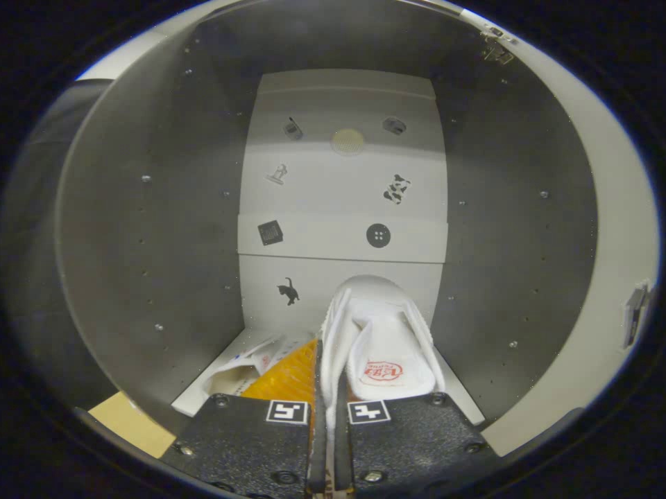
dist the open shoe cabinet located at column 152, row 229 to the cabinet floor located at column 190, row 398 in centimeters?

approximately 21.6cm

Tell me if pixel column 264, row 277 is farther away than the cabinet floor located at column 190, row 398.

yes

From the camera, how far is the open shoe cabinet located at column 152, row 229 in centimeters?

approximately 16.3cm

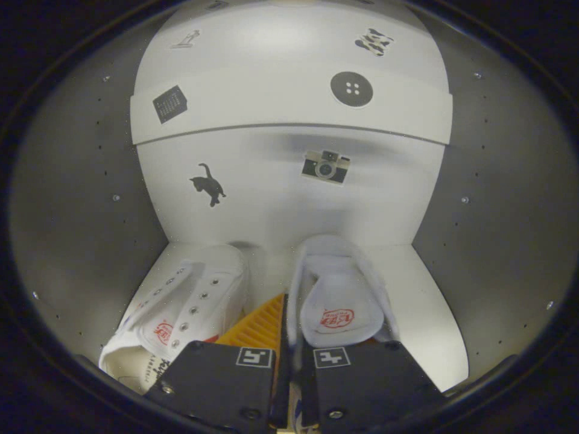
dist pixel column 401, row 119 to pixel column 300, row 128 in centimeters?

approximately 9.7cm

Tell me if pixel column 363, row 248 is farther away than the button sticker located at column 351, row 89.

yes

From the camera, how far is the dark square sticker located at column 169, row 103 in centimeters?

approximately 12.9cm

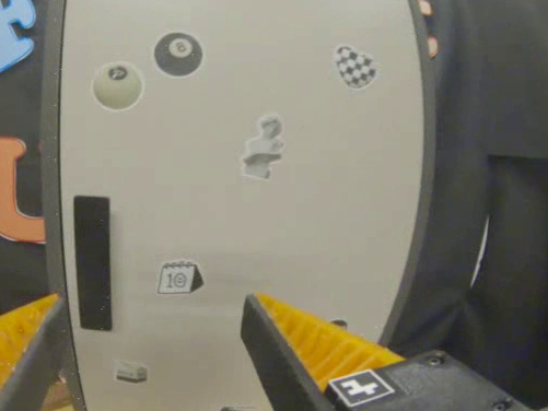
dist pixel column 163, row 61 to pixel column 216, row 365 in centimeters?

approximately 36.8cm

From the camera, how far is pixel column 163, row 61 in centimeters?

approximately 28.2cm

